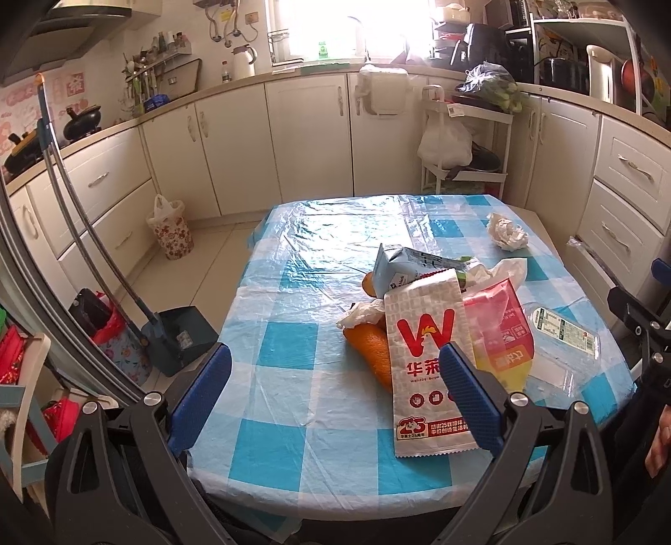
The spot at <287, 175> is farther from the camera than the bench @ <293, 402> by 1000 millimeters.
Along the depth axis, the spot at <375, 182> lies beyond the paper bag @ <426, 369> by 1024 millimeters.
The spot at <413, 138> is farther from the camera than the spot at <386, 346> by 830 millimeters.
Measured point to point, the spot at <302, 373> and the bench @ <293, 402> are 31 millimeters apart.
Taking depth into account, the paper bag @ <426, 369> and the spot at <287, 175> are 1198 millimeters apart.
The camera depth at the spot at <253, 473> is 144 millimeters.
